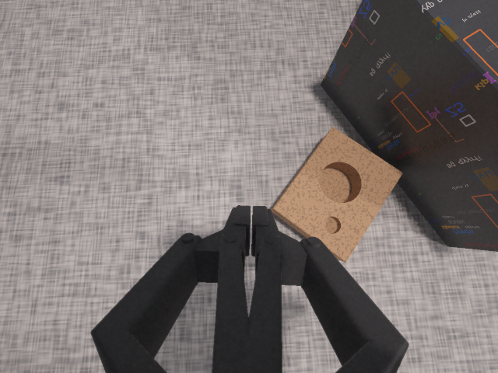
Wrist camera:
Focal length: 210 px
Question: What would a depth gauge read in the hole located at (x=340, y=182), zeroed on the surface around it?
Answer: 0.014 m

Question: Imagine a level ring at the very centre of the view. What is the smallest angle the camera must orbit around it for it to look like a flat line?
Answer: 79°

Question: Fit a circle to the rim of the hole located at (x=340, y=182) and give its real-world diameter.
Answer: 0.028 m

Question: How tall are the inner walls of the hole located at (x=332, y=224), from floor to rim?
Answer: 0.004 m

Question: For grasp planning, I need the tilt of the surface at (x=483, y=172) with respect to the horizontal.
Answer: 90°

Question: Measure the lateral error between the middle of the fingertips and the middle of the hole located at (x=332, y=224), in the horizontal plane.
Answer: 0.051 m

